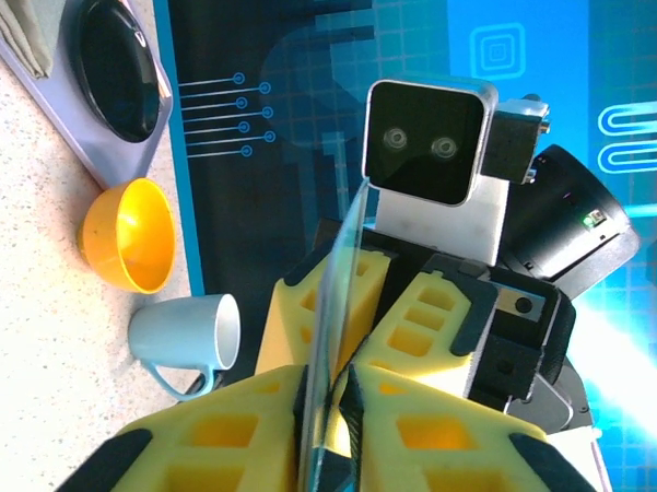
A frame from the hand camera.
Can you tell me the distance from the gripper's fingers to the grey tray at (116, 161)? 44 cm.
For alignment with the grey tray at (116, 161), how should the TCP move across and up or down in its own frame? Left 23 cm / down 7 cm.
